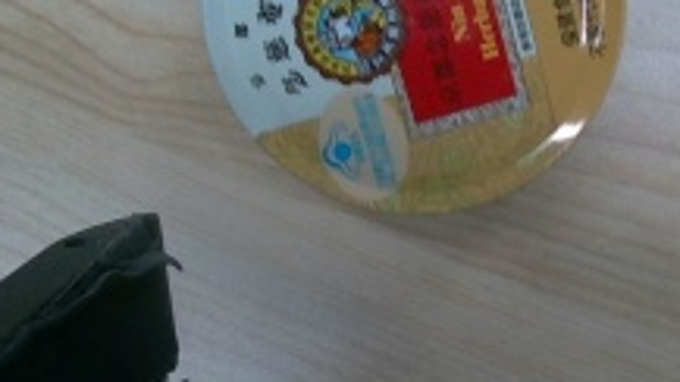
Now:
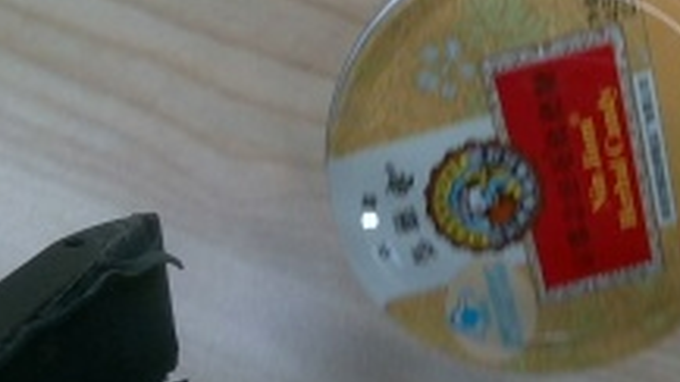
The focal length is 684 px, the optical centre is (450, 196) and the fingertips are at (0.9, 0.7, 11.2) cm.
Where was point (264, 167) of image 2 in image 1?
[163, 43]
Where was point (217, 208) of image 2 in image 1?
[118, 85]
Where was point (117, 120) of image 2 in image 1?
out of view
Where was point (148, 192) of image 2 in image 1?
[51, 68]
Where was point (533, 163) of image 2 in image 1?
out of view
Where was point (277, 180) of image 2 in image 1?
[175, 55]
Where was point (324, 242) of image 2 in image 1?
[216, 122]
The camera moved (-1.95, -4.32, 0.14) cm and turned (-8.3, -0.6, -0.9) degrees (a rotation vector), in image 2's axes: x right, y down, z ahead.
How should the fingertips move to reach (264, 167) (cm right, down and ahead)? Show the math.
Match in image 1: (163, 43)
Lens distortion: small
Corrected for the turn = (163, 43) rotated by (8.3, 0.6, 0.9) degrees = (162, -69)
Shift in y = -69 - 167 = -236 px
Pixels from centre = -69 - 196 = -265 px
Depth = (focal length × move down - pixels from centre × move ahead) / shift = (684 × (-4.32) - (-265) × 0.14) / (-236) = (-2954.88 - (-37.1)) / (-236) = -2917.78 / (-236) = 12.4 cm
Right of the camera = (x - centre x) × depth / focal length = (264 - 450) × 12.4 / 684 = -3.4 cm
Down from the camera = (y - centre y) × depth / focal length = (167 - 196) × 12.4 / 684 = -0.5 cm
From the fingertips = (right, down, depth) - fingertips = (-3.4, -0.5, 12.4) - (0.9, 0.7, 11.2) = (-4.3, -1.2, 1.2) cm
Between the fingers? maybe
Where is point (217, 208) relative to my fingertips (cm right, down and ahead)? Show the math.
Match in image 1: (118, 85)
Lens distortion: small
Corrected for the turn = (118, 85) rotated by (8.3, 0.6, 0.9) degrees = (118, -24)
Shift in y = -24 - 208 = -232 px
Pixels from centre = -24 - 196 = -220 px
Depth = (focal length × move down - pixels from centre × move ahead) / shift = (684 × (-4.32) - (-220) × 0.14) / (-232) = (-2954.88 - (-30.8)) / (-232) = -2924.08 / (-232) = 12.6 cm
Right of the camera = (x - centre x) × depth / focal length = (217 - 450) × 12.6 / 684 = -4.3 cm
Down from the camera = (y - centre y) × depth / focal length = (208 - 196) × 12.6 / 684 = 0.2 cm
From the fingertips = (right, down, depth) - fingertips = (-4.3, 0.2, 12.6) - (0.9, 0.7, 11.2) = (-5.2, -0.5, 1.4) cm
Between the fingers? no
